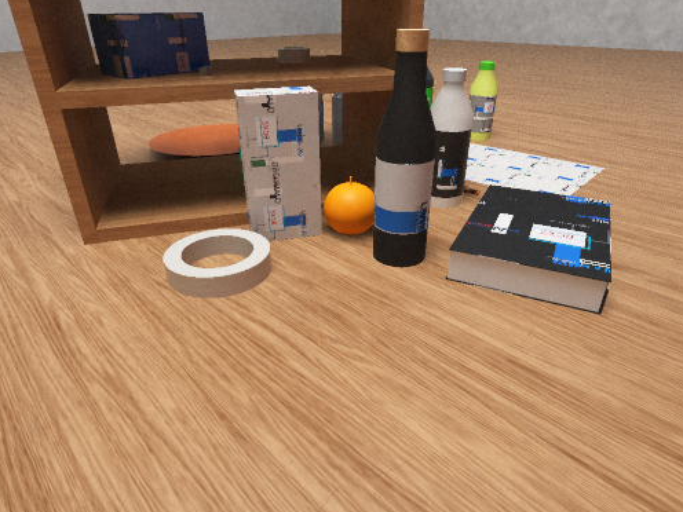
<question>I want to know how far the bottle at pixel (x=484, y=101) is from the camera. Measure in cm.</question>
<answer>Maybe 94.8 centimetres.</answer>
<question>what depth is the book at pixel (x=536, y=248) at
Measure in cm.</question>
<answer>Looks like 47.0 centimetres.</answer>
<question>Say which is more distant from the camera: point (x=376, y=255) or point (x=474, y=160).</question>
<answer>I think point (x=474, y=160).</answer>
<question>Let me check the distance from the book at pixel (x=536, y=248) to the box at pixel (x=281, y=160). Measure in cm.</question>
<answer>Roughly 28.8 centimetres.</answer>
